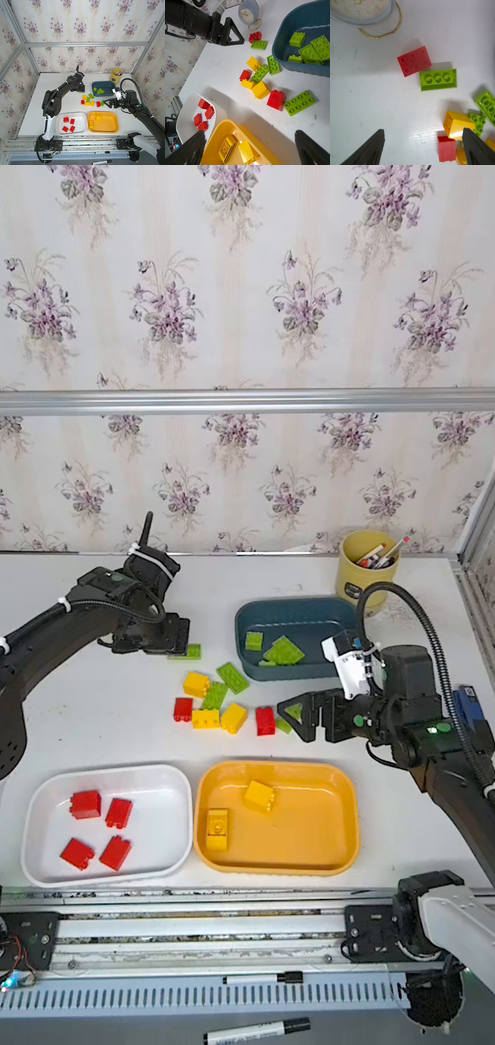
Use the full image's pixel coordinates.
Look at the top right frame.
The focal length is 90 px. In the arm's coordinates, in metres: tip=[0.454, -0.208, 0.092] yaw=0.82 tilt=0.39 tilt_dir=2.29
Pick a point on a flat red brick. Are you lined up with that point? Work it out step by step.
Flat red brick: at (414, 61)
Where the gripper would land: (421, 106)
Offset right in the picture ≈ -0.011 m
Offset up in the picture ≈ 0.077 m
Picture right, in the arm's axes = (cos(yaw), sin(yaw)) = (cos(0.82), sin(0.82)) = (0.682, 0.731)
Picture up, in the arm's axes = (-sin(yaw), cos(yaw)) = (-0.731, 0.682)
Move = offset right * picture right + offset up * picture up = -0.011 * (0.682, 0.731) + 0.077 * (-0.731, 0.682) = (-0.064, 0.044) m
Goal = tip + move = (0.454, -0.208) + (-0.064, 0.044) = (0.390, -0.164) m
Length of the move = sqrt((-0.064)^2 + 0.044^2) = 0.078 m
Lined up (within 0.02 m)? 0.078 >= 0.02, so no
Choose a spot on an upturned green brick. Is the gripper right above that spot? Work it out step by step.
Upturned green brick: at (438, 79)
Where the gripper would land: (421, 106)
Offset right in the picture ≈ 0.029 m
Offset up in the picture ≈ 0.049 m
Picture right, in the arm's axes = (cos(yaw), sin(yaw)) = (cos(0.82), sin(0.82)) = (0.682, 0.731)
Picture up, in the arm's axes = (-sin(yaw), cos(yaw)) = (-0.731, 0.682)
Move = offset right * picture right + offset up * picture up = 0.029 * (0.682, 0.731) + 0.049 * (-0.731, 0.682) = (-0.016, 0.055) m
Goal = tip + move = (0.454, -0.208) + (-0.016, 0.055) = (0.438, -0.153) m
Length of the move = sqrt((-0.016)^2 + 0.055^2) = 0.057 m
Lined up (within 0.02 m)? 0.057 >= 0.02, so no
